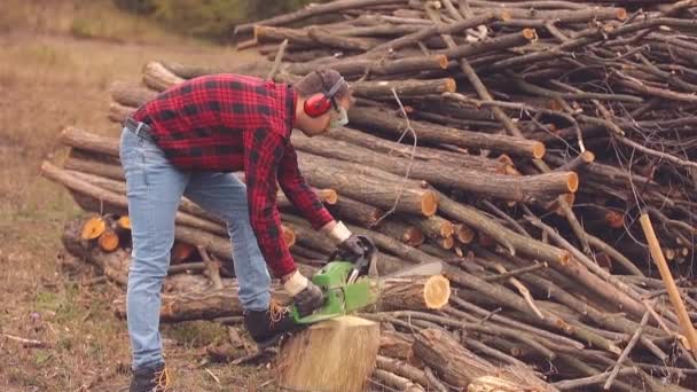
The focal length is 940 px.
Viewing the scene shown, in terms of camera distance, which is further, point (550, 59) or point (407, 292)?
point (550, 59)

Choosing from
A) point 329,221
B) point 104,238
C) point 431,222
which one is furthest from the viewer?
point 104,238

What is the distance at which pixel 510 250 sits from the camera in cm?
585

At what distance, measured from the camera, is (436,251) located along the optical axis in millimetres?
6312

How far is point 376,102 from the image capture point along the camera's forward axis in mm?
7441

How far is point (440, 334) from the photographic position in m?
5.11

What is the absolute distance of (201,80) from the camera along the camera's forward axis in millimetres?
4738

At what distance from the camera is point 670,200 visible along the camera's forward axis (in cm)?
644

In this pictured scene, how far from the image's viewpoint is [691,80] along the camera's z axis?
269 inches

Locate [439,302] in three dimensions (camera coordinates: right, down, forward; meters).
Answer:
(0.53, 0.62, 5.44)

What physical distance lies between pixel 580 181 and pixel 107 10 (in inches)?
859

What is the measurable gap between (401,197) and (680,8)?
2.32m

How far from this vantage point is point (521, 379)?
4.66 meters

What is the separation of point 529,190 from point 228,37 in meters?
19.6

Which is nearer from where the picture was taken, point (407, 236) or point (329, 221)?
point (329, 221)

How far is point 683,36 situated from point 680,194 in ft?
4.07

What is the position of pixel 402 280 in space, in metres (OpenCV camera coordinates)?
(0.32, 0.50, 5.53)

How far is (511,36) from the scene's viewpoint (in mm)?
6699

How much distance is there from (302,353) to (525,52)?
10.3 ft

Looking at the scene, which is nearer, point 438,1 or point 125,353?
point 125,353

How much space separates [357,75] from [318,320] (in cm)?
305

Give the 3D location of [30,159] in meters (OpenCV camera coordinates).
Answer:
(-4.00, -0.45, 11.78)

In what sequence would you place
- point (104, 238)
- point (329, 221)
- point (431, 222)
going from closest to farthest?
point (329, 221)
point (431, 222)
point (104, 238)
